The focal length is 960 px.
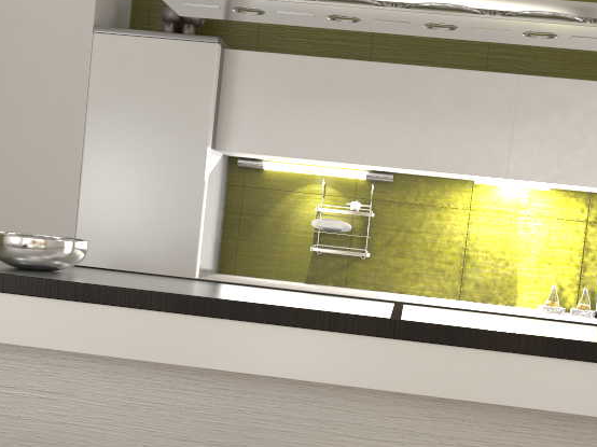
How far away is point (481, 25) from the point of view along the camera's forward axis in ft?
9.19

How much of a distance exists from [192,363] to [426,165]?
1.74m

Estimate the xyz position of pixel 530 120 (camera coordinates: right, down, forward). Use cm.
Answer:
(96, -42, 397)

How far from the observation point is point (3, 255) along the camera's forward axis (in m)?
2.90

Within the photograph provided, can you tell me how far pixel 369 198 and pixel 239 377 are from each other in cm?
174

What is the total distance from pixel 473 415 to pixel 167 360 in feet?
2.92

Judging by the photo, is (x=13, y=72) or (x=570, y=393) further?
(x=13, y=72)

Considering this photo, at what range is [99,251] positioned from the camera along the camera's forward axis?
405cm

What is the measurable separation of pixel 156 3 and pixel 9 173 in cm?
107

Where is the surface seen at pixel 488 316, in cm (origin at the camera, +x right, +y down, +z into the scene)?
(61, 30, 304)

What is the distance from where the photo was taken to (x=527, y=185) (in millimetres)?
4274

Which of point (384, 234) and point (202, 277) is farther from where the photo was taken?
point (384, 234)

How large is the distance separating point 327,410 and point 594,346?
0.78 m

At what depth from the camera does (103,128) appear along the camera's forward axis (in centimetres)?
405

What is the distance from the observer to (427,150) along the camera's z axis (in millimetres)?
4015

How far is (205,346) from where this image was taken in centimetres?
261

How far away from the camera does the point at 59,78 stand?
4.07m

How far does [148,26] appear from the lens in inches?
178

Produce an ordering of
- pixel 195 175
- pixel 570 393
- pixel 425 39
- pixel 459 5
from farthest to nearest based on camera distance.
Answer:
pixel 425 39
pixel 195 175
pixel 459 5
pixel 570 393

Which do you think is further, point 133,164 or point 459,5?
point 133,164

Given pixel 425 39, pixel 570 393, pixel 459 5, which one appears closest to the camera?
pixel 570 393

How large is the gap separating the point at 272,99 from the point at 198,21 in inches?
19.3

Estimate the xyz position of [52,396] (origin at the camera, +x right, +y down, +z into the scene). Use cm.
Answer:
(-75, 53, 288)
